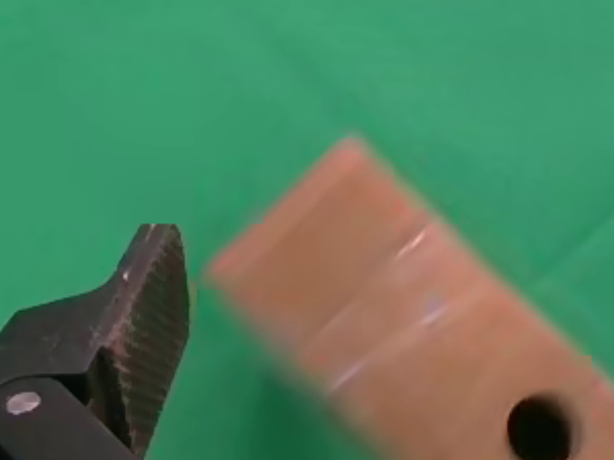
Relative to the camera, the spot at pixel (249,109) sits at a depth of 46.3 cm.
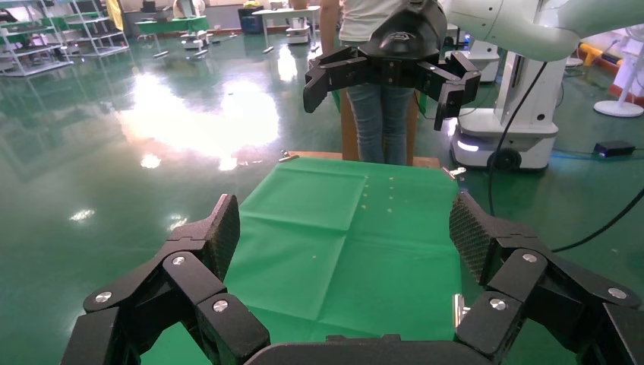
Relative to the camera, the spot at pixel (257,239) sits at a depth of 81.2 cm.
